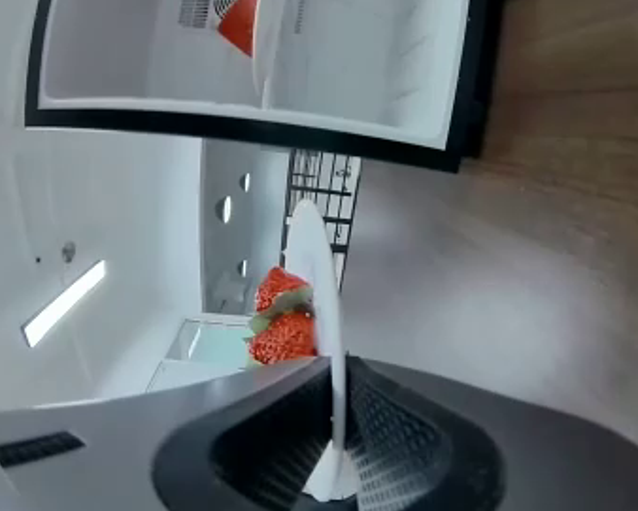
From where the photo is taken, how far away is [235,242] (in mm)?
4925

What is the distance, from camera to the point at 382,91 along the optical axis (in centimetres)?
40.6

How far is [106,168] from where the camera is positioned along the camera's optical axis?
3.124 m

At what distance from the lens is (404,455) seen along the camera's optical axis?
7.9 centimetres

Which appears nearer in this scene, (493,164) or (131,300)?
(493,164)

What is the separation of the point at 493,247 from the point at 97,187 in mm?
4247

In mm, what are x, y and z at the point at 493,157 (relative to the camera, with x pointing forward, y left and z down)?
(239, -171, -94)

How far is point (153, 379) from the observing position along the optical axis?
306.2 cm

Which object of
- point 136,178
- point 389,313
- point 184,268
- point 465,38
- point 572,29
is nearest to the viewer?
point 572,29

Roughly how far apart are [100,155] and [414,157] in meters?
4.115

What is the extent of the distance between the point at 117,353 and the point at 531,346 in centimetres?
429.0

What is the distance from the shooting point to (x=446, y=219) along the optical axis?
32.9cm

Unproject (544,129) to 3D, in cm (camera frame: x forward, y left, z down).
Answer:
(17.3, -17.9, -9.7)

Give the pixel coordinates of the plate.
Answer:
(304,242)

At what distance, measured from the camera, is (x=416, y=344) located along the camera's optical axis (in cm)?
38.8

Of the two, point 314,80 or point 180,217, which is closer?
point 314,80

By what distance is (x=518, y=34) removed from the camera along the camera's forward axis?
184mm

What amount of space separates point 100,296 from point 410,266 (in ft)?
14.150
